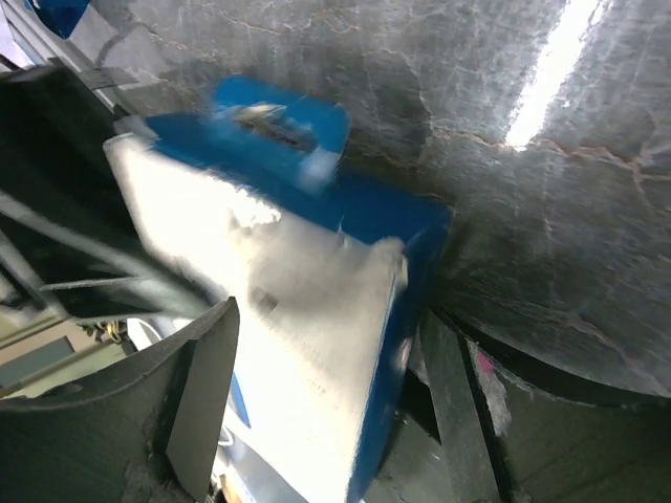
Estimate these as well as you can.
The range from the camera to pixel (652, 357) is 10 cm.
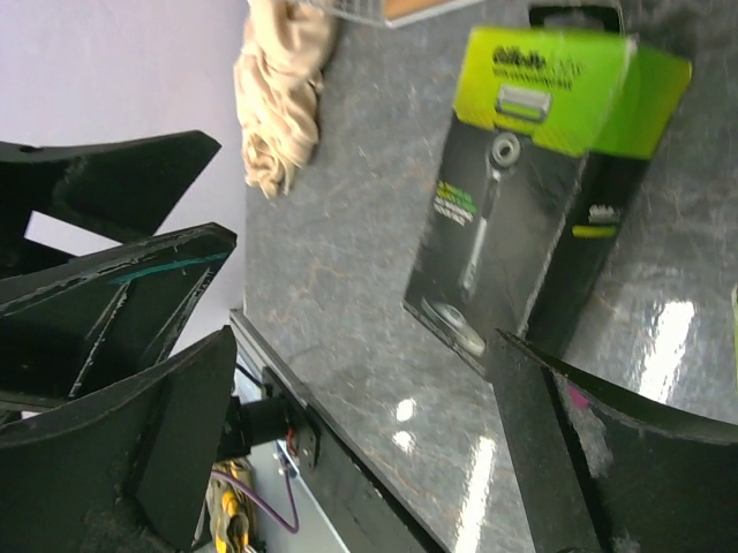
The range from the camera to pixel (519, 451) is 12 cm.
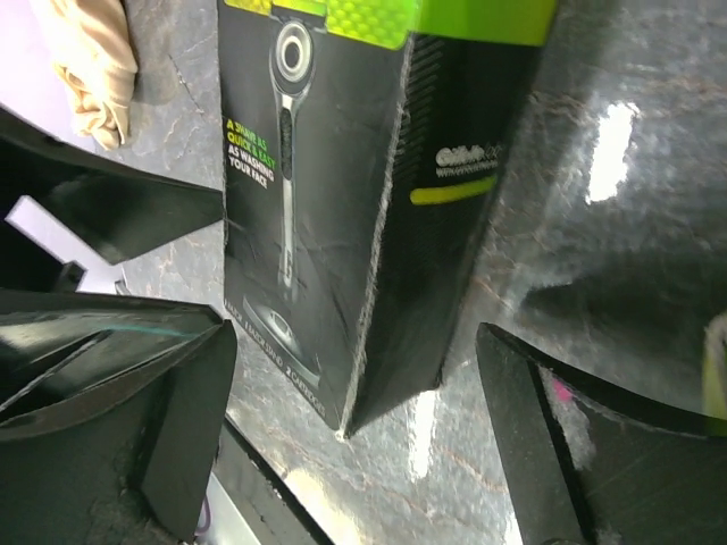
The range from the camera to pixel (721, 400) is 11 cm.
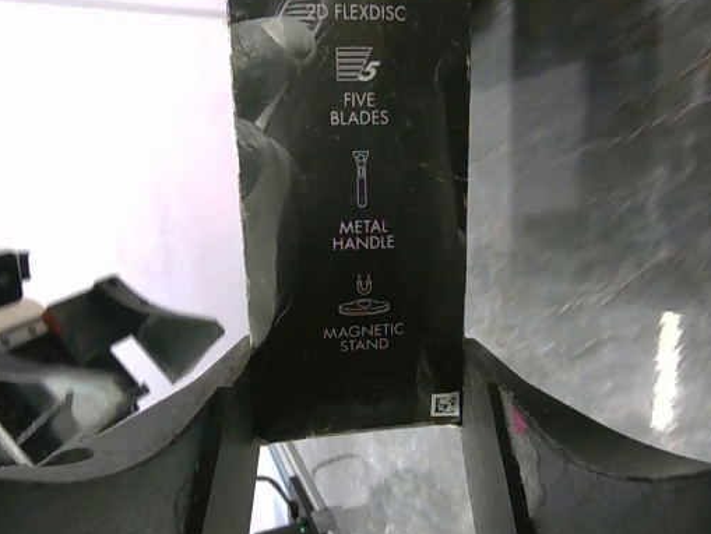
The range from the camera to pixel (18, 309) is 40 cm.
